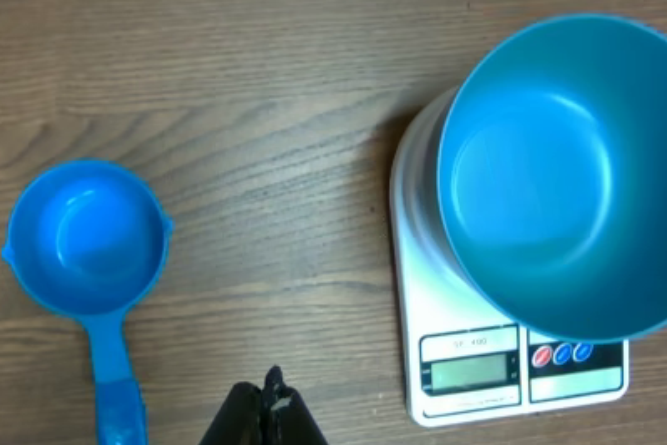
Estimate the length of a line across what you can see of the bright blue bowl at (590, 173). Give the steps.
Actual size: about 16.7 cm
Opposite edges: (591, 15), (591, 340)
Apparent size = 340 - 15 = 325 px
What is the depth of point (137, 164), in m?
0.35
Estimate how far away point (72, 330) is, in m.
0.34
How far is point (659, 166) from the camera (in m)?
0.32
